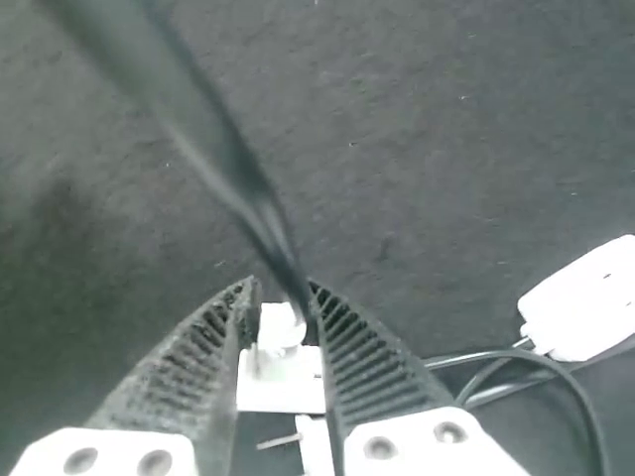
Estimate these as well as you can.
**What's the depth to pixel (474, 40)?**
About 22 centimetres.

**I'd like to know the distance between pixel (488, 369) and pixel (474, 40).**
About 15 centimetres.

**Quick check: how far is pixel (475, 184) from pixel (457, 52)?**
About 7 centimetres.

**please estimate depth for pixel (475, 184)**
About 19 centimetres.

